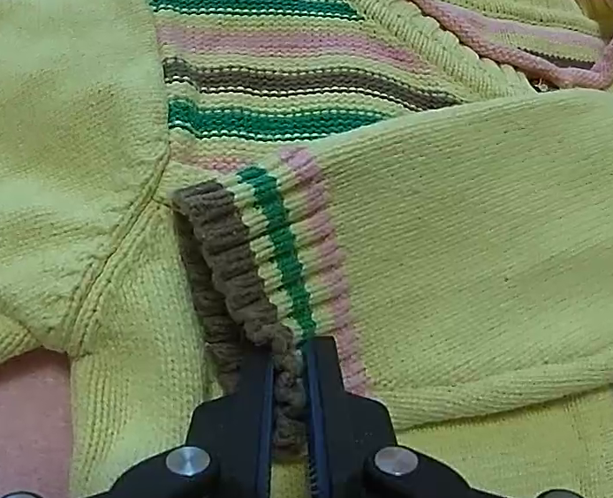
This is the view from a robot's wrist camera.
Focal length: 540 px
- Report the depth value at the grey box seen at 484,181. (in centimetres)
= grey box not found
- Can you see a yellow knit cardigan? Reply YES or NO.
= YES
